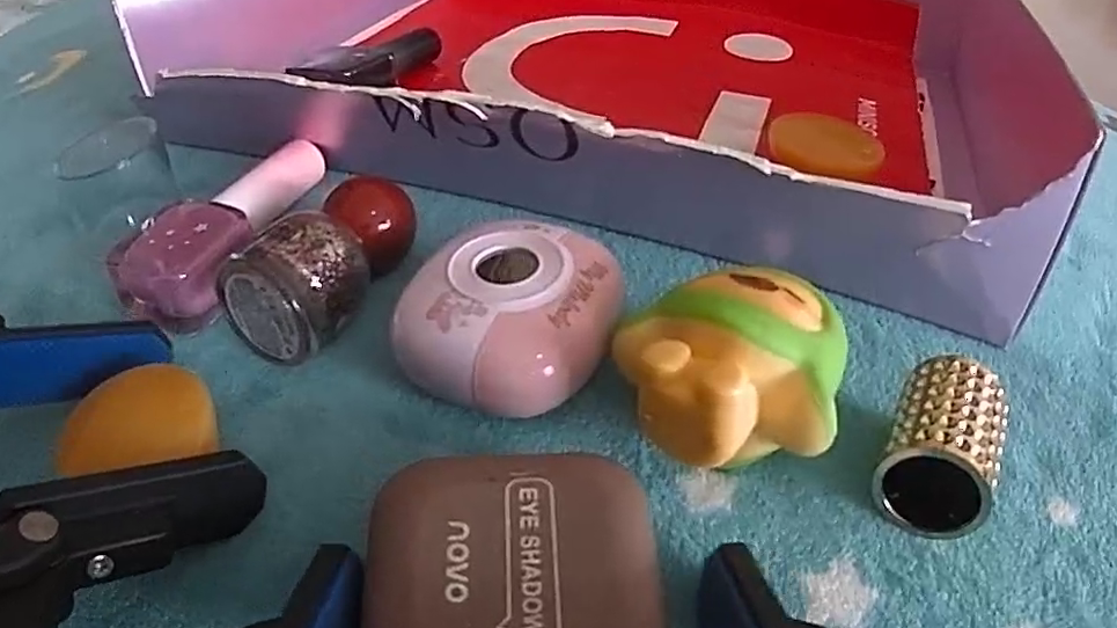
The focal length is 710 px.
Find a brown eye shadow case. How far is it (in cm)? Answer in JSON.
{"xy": [512, 600], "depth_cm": 10.3}
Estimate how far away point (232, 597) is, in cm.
12.1
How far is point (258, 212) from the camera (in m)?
0.191
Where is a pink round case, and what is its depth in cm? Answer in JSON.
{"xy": [505, 319], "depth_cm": 13.8}
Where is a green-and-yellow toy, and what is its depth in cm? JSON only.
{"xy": [736, 365], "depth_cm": 11.8}
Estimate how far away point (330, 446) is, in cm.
14.6
